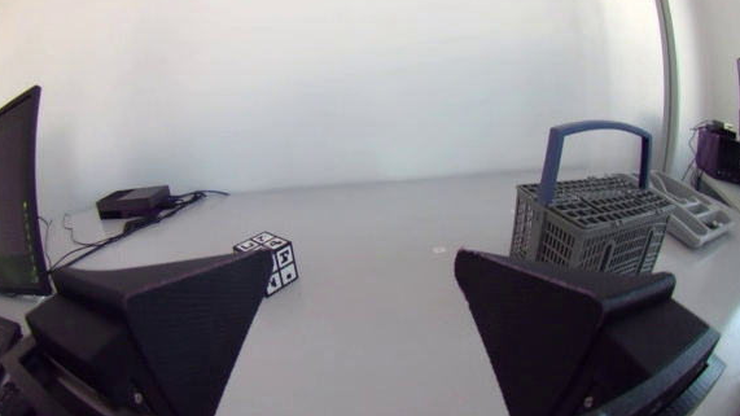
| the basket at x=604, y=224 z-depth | 22.5 cm |
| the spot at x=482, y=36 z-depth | 68.6 cm |
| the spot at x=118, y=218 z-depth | 61.9 cm |
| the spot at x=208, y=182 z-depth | 77.7 cm |
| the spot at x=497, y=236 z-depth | 48.0 cm |
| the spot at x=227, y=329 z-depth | 6.7 cm |
